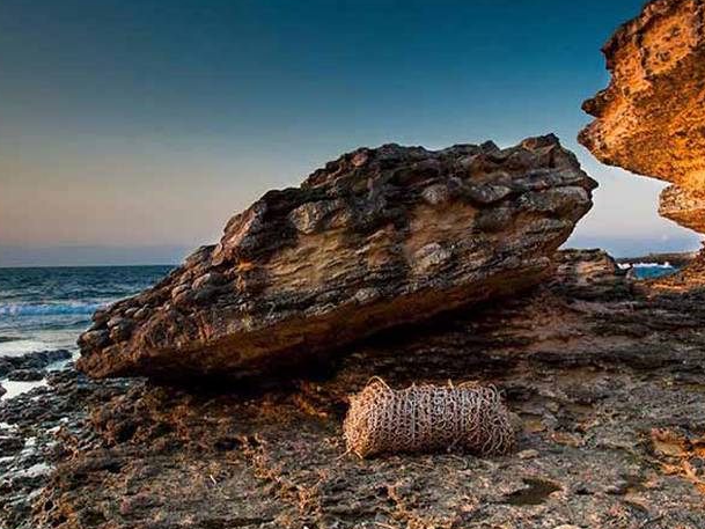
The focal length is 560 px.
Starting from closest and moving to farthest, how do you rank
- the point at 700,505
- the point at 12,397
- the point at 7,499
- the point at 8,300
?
the point at 700,505 → the point at 7,499 → the point at 12,397 → the point at 8,300

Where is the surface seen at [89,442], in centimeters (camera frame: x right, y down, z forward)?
(-419, 284, 886)

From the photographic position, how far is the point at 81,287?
60.0 metres

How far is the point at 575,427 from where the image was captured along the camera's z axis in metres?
7.88

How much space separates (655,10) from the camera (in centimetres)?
1301

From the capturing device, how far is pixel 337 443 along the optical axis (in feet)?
25.7

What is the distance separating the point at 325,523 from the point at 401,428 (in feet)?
5.95

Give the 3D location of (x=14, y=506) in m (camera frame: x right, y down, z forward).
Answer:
(-3.96, 2.83, 6.48)

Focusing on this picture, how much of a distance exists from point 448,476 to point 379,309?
3152mm

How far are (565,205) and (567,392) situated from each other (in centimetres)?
312

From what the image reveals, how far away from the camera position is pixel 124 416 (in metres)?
9.69

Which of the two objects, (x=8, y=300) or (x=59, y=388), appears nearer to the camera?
(x=59, y=388)

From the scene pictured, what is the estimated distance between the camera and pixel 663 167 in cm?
1648

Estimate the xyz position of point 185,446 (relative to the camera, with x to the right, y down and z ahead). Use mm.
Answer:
(-2419, 2632, 8115)

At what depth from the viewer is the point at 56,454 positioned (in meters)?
8.42

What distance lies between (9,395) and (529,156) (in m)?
12.4

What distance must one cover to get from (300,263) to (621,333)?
220 inches

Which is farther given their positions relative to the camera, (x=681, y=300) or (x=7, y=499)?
(x=681, y=300)

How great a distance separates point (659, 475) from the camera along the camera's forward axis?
6.26 m

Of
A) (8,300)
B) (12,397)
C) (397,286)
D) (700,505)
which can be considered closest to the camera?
(700,505)

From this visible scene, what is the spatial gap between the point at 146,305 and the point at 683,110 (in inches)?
517

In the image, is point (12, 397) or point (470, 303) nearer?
point (470, 303)

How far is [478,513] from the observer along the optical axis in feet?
18.2
